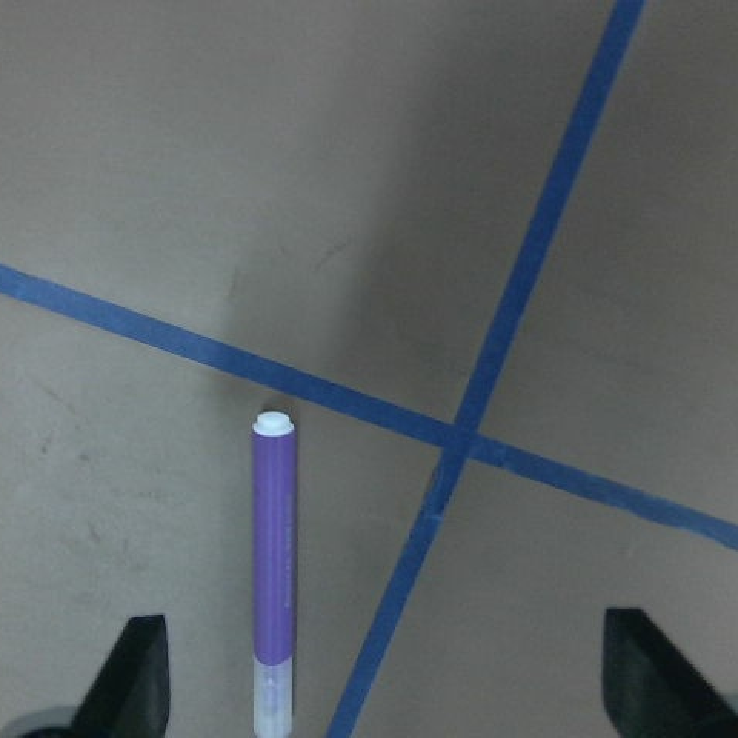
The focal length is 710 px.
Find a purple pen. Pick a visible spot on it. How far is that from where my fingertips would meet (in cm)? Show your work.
Where the fingertips would meet: pixel (380, 627), depth ≈ 16.0 cm
Purple pen: pixel (275, 442), depth ≈ 25.9 cm
Ahead = object depth - fingertip depth = 25.9 - 16.0 = 9.9 cm
Right of the fingertips ≈ -3.0 cm
Down from the fingertips ≈ -3.2 cm
Straight-line distance = √(ahead² + right² + down²) = √(9.9² + (-3.0)² + (-3.2)²) = 10.8 cm
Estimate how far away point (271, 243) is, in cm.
25.7
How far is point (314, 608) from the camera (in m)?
0.287
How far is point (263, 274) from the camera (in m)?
0.259
